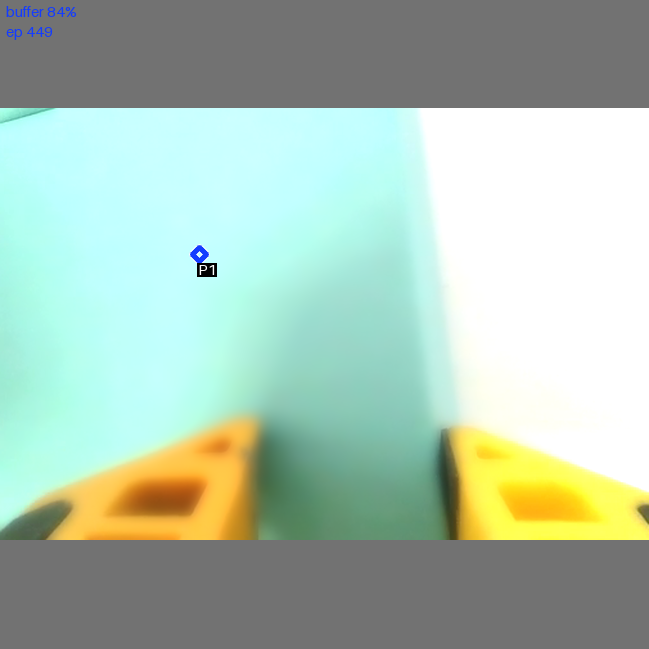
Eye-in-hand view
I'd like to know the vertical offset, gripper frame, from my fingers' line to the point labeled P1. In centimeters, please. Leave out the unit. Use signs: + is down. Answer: -3.3
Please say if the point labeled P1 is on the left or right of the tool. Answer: left
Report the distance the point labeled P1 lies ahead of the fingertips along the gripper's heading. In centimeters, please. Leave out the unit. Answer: 1.9
